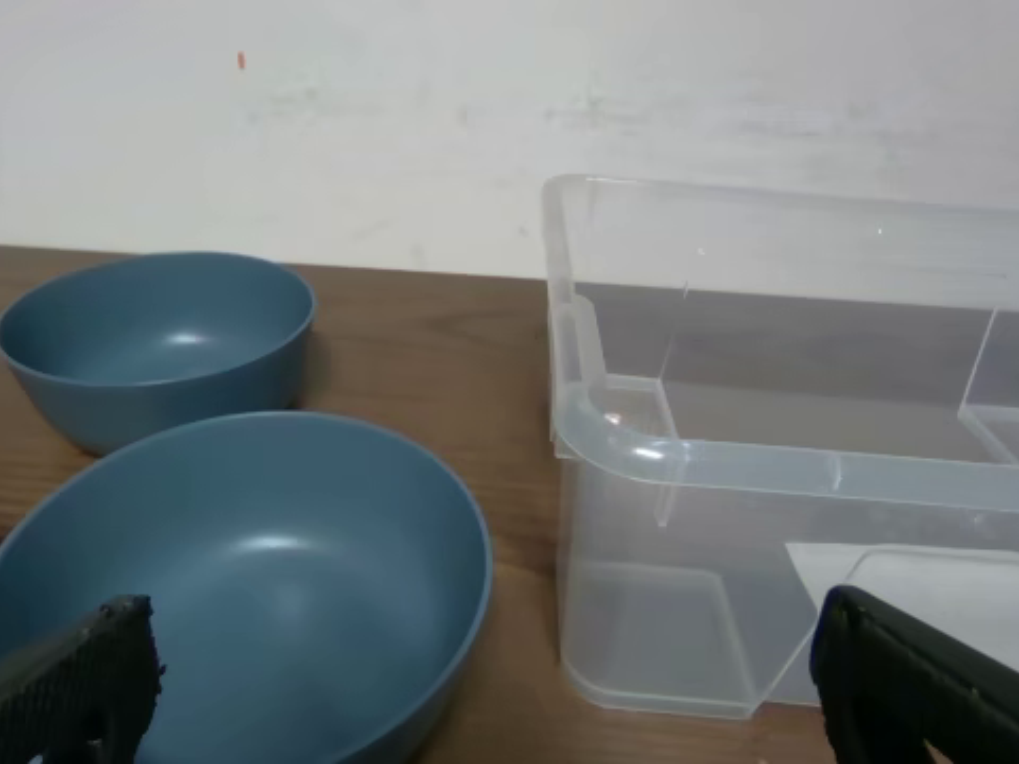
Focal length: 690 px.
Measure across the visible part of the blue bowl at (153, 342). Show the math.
True span ~ 15.5 cm
Edges: (19, 380), (315, 304)
Span in the image = sqrt((315 - 19)**2 + (380 - 304)**2) = 306 px
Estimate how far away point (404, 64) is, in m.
0.522
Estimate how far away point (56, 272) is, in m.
0.574
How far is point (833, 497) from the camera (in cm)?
18.3
